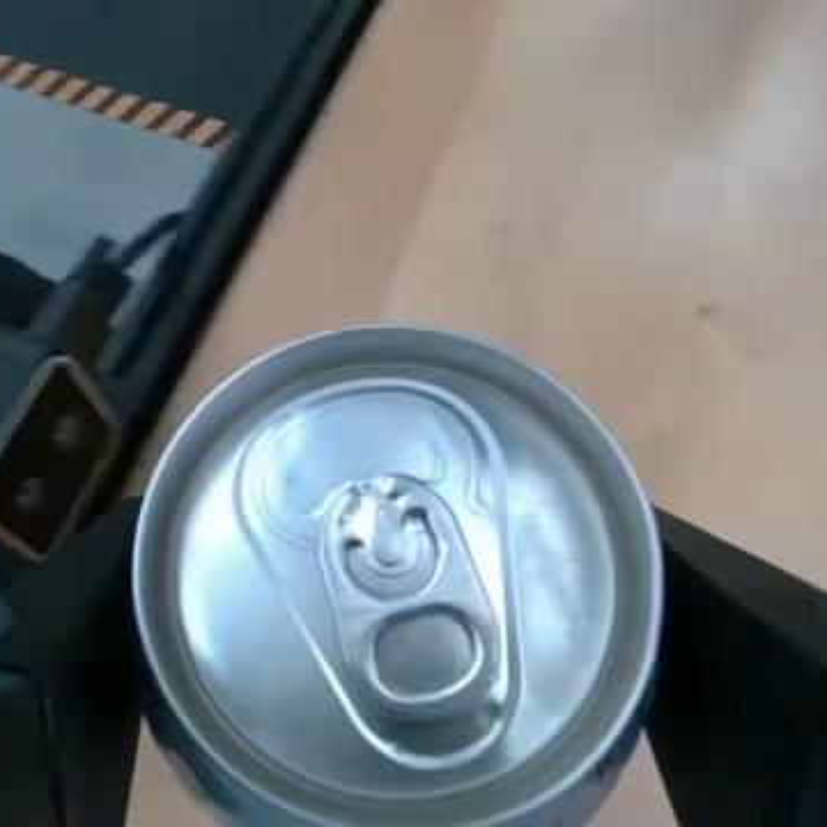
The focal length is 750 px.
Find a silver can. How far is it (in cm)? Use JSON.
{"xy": [400, 566], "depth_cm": 7.9}
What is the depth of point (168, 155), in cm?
141.3
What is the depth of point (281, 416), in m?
0.087
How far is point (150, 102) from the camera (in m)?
1.483
